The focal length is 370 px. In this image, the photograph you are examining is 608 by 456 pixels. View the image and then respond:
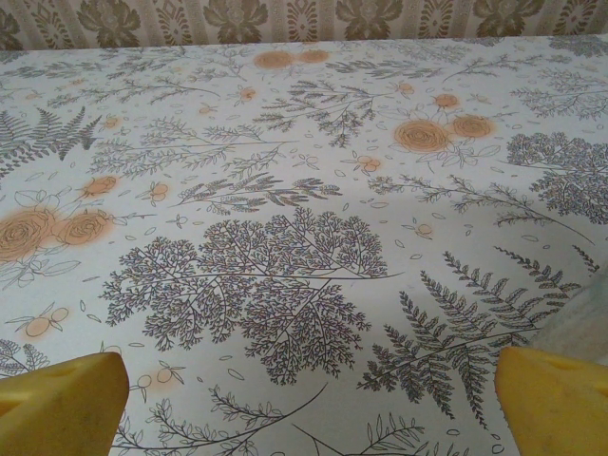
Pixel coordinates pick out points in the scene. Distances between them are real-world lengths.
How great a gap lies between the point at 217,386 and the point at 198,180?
5.64 inches

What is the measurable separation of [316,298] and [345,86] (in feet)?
0.710

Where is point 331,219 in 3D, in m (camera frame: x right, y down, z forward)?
(0.015, -0.005, 0.228)

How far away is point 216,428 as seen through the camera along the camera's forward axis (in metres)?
0.155

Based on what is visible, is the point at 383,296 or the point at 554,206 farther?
the point at 554,206

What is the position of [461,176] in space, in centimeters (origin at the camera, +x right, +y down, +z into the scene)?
(10.4, -3.5, 24.9)

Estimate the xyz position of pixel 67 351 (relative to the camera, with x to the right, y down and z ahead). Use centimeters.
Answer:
(-11.7, 6.1, 18.0)

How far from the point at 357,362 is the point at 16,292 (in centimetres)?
19.0

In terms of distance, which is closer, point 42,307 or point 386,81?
point 42,307

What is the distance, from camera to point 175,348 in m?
0.179

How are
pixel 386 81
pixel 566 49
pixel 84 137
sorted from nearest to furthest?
pixel 84 137 → pixel 386 81 → pixel 566 49

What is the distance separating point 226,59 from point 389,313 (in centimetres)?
31.5

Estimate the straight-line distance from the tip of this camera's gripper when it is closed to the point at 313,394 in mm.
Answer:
78

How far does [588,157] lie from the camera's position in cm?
25.5

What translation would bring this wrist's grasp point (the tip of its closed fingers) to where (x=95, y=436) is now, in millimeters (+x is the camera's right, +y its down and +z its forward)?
(-48, 10, -13)

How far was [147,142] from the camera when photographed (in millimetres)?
291

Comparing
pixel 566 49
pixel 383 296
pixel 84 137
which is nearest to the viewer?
pixel 383 296

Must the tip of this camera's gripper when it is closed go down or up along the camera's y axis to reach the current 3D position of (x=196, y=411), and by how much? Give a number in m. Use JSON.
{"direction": "down", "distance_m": 0.044}

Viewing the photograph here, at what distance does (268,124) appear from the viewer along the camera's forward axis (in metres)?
0.298

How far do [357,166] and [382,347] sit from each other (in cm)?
13.0

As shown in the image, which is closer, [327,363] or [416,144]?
[327,363]

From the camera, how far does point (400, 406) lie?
15.7 cm

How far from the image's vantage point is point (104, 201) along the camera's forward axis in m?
0.249

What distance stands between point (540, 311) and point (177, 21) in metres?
0.433

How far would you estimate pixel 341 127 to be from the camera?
0.956ft

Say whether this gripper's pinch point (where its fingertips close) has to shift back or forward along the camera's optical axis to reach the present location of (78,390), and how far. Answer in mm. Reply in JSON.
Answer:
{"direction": "back", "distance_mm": 18}

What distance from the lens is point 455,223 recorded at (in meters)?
0.222
